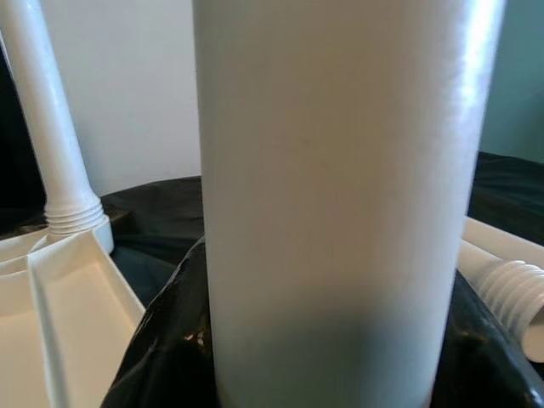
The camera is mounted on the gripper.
What's the distance to pixel x=74, y=33 from the camera position?
Answer: Pixel x=74, y=33 appears at a camera distance of 0.433 m.
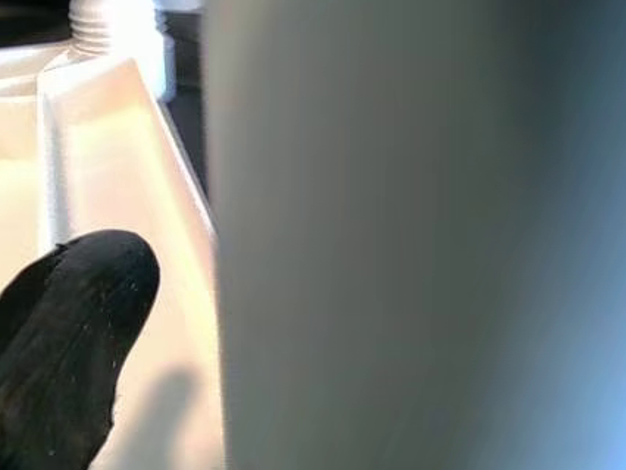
What's the distance to pixel x=127, y=276 from the camera position?
Answer: Pixel x=127, y=276 appears at a camera distance of 0.080 m.
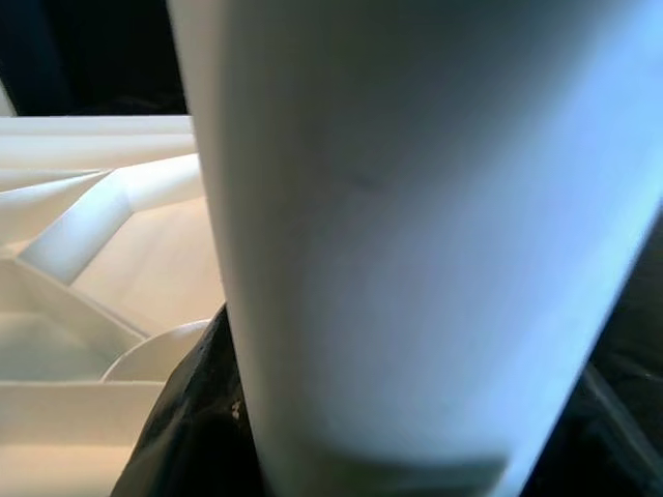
What's the distance to pixel x=543, y=448 from the camera position?
Answer: Pixel x=543, y=448 appears at a camera distance of 0.059 m.
